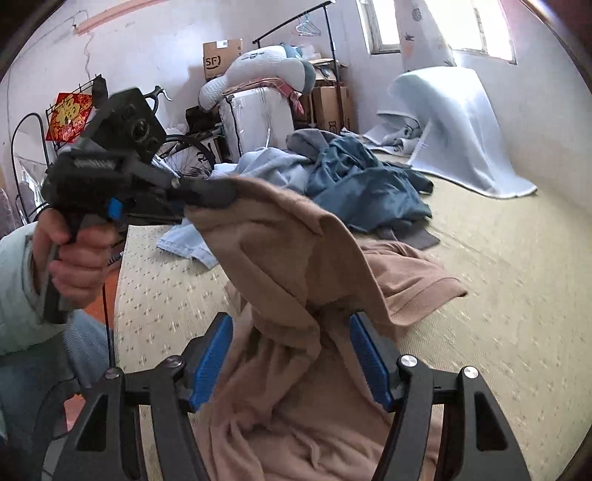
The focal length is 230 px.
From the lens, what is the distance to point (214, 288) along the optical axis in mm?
345

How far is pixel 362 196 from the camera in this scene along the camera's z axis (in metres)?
0.39

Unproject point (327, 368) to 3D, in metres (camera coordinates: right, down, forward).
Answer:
(0.038, 0.120, 0.218)

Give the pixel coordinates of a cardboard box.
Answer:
[222, 59]

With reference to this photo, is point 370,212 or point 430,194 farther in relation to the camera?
point 430,194

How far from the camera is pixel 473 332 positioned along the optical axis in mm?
204

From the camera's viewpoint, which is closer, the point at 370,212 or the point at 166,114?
the point at 370,212

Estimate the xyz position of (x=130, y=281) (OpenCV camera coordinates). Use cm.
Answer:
(-34.8, 5.5, 39.9)

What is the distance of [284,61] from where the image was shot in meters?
0.89

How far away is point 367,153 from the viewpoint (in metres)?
0.42

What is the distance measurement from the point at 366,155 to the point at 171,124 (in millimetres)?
1799

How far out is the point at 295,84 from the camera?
939 mm

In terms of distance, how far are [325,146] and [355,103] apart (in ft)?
3.93

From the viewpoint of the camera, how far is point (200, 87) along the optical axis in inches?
57.19

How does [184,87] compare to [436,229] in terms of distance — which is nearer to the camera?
[436,229]

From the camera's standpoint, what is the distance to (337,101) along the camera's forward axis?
3.969ft

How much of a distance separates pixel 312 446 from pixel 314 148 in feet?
1.80

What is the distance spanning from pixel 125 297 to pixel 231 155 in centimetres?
120.2
